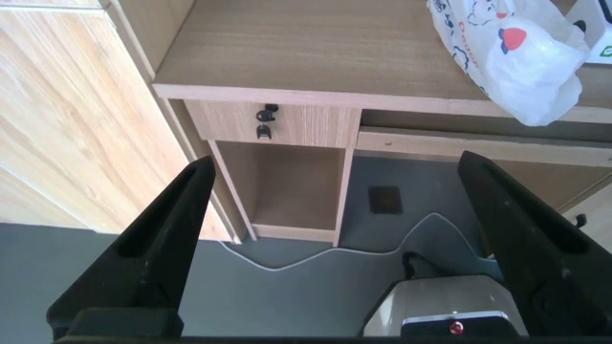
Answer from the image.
[INFO] distance the spot at (305,32) to the key at (267,115) (meters): 0.164
[INFO] closer one (the spot at (456,236), the spot at (305,32)): spot at (305,32)
[INFO] the bag at (516,49) / the spot at (492,37) distance (meters): 0.033
[INFO] the bag at (516,49) distance from lens (meters): 0.368
